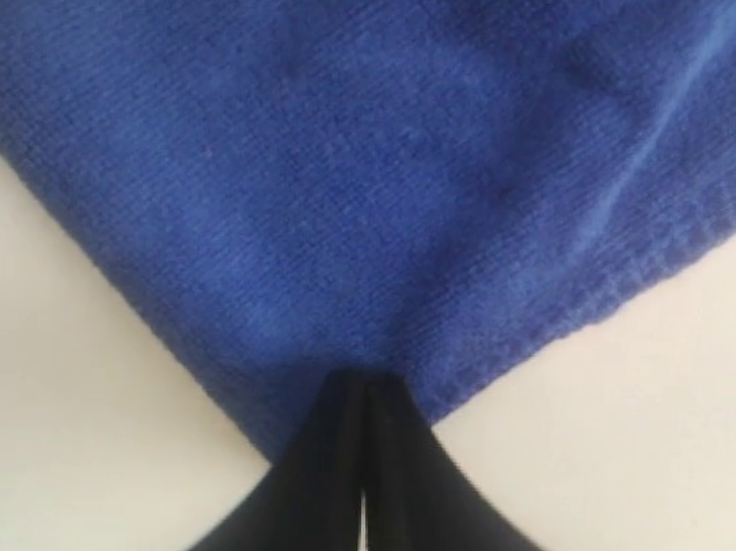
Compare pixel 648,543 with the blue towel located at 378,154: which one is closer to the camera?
the blue towel located at 378,154
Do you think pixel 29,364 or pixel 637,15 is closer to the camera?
pixel 637,15
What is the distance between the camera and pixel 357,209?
11.0 cm
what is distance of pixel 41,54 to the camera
10.1 cm
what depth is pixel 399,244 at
11.2 cm
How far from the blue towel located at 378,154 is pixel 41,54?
5.3 cm
